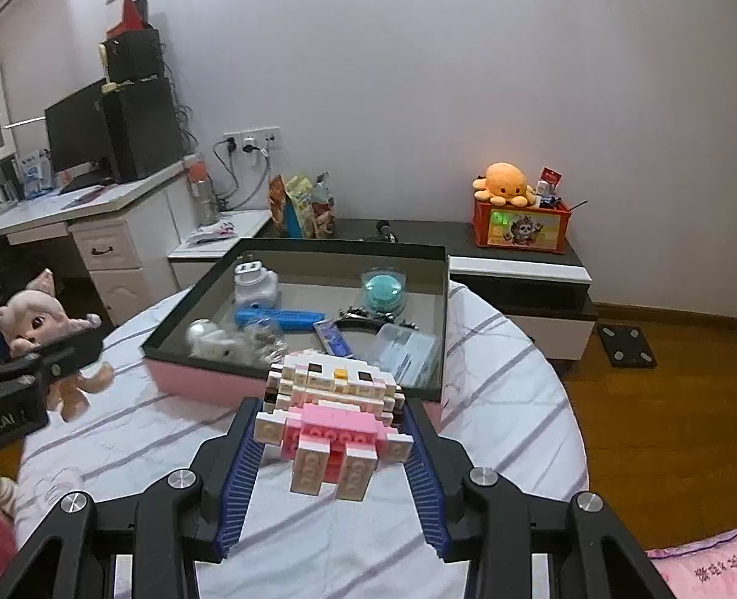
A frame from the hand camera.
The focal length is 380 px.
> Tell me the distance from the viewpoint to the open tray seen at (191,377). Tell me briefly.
Approximately 30.9 cm.
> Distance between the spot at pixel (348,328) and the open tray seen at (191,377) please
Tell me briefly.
Approximately 17.6 cm.
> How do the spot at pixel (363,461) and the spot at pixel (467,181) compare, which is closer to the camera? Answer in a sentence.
The spot at pixel (363,461) is the nearer one.
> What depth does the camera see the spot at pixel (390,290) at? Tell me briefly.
Depth: 41.5 cm.
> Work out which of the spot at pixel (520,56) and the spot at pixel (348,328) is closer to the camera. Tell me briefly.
Closer: the spot at pixel (348,328)
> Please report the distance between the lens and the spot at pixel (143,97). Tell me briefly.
Looks like 102.8 cm.
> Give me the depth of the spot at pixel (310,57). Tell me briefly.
Somewhere near 113.2 cm.
